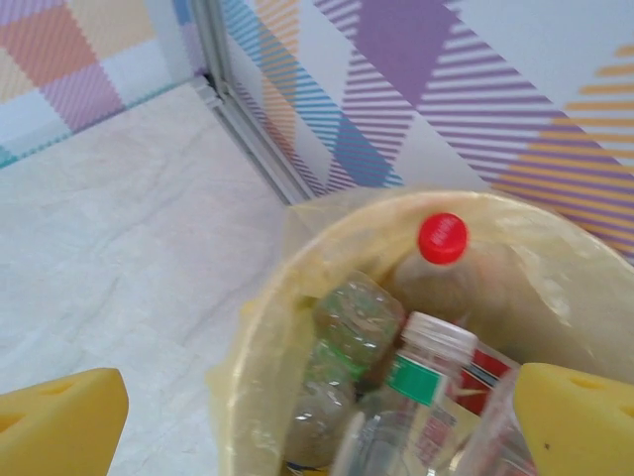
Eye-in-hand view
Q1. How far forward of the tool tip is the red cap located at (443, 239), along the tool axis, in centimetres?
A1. 14.0

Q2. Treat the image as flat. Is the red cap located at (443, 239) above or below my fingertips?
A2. above

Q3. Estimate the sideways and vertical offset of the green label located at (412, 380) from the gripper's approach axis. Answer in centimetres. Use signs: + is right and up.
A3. 5.4, -9.3

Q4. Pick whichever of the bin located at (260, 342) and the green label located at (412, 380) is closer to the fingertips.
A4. bin

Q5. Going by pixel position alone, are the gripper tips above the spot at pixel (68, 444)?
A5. yes

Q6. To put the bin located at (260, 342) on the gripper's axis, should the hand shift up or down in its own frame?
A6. down

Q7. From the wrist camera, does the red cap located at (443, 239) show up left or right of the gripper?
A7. right

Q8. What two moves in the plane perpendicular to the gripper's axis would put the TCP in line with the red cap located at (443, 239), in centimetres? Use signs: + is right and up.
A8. 7.5, -2.9

